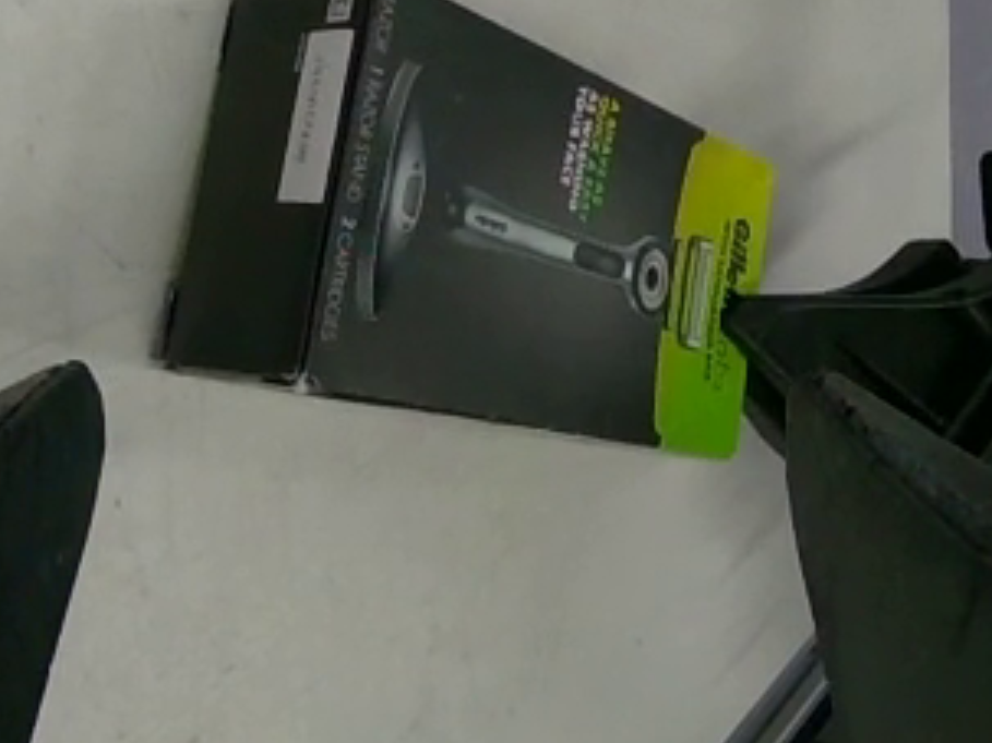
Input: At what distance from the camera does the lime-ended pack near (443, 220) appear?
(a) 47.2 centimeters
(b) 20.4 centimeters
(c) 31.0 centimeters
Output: c
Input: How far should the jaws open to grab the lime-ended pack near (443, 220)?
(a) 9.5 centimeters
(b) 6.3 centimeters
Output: a
